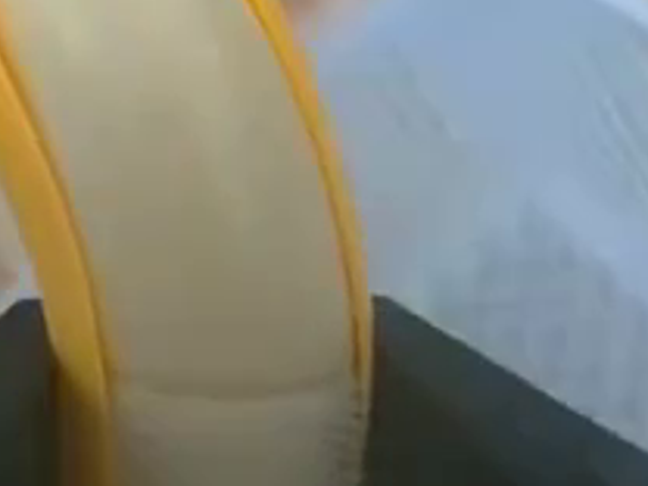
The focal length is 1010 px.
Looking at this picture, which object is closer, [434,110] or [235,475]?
[235,475]

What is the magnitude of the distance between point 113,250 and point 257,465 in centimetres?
2.3

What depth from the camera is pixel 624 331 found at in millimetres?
249

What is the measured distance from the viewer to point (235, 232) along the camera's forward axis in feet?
0.29

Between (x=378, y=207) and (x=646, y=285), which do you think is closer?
(x=646, y=285)

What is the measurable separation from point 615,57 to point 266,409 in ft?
0.69

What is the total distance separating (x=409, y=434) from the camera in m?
0.09

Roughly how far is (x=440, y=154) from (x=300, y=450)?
0.643 ft

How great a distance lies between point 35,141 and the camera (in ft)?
0.28

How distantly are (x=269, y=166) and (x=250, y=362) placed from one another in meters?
0.02

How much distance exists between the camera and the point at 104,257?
0.09m

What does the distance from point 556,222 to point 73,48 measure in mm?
198

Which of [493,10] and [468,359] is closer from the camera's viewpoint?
[468,359]

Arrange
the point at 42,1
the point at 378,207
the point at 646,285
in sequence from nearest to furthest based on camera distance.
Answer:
the point at 42,1 → the point at 646,285 → the point at 378,207

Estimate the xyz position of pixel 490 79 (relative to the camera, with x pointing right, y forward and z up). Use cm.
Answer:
(4.4, 28.6, 4.5)

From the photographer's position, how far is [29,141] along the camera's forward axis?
0.08 meters

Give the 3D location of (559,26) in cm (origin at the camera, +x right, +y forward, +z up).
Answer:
(6.1, 28.5, 5.9)

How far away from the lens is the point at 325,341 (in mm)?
92

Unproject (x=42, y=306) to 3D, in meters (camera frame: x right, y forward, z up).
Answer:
(-0.028, 0.099, -0.007)

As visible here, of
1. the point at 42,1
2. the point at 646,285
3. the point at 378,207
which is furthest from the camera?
the point at 378,207

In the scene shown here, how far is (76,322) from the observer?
0.288ft

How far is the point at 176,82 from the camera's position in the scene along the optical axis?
3.34 inches
